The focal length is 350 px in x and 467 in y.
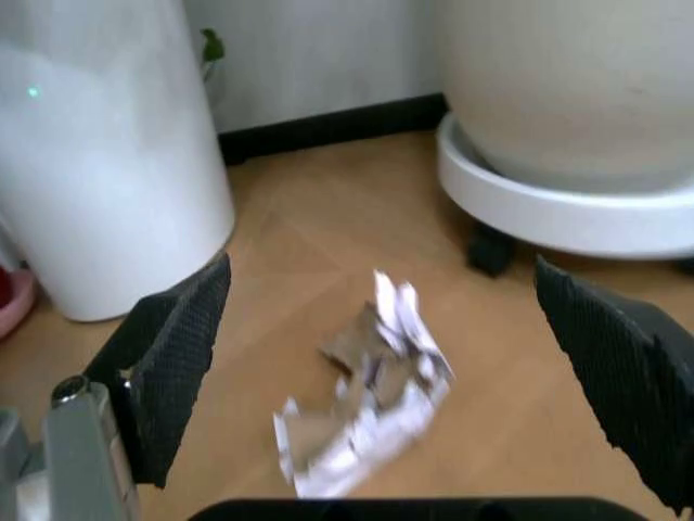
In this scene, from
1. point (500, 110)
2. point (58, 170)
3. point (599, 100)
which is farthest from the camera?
point (58, 170)

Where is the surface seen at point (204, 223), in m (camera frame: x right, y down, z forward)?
(-0.245, -0.056, 0.624)

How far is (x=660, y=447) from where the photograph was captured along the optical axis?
2.85 inches

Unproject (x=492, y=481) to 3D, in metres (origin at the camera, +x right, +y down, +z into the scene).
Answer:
(0.134, 0.143, 0.307)

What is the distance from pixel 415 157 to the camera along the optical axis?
0.778 m

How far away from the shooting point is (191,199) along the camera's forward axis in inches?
23.37

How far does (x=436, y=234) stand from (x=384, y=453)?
0.316m

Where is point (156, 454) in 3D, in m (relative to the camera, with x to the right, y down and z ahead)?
(-0.043, 0.033, 0.081)

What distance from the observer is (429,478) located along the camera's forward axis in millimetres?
320

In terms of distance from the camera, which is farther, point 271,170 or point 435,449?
point 271,170

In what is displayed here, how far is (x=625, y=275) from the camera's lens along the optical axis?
43.0cm

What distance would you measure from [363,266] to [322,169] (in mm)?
342

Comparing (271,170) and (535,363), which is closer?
(535,363)

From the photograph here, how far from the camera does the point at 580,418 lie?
1.078 ft

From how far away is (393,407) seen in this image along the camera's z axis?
330 mm

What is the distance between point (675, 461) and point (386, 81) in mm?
868

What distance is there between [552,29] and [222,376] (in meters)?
0.462

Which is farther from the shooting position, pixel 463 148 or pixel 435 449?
pixel 463 148

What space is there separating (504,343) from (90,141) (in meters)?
0.576

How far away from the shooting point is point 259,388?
1.407 feet

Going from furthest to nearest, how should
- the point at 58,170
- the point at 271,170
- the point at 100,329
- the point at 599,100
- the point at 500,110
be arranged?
the point at 271,170 > the point at 100,329 > the point at 58,170 > the point at 500,110 > the point at 599,100

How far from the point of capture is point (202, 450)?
385 millimetres

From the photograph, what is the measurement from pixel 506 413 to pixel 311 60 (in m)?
0.752
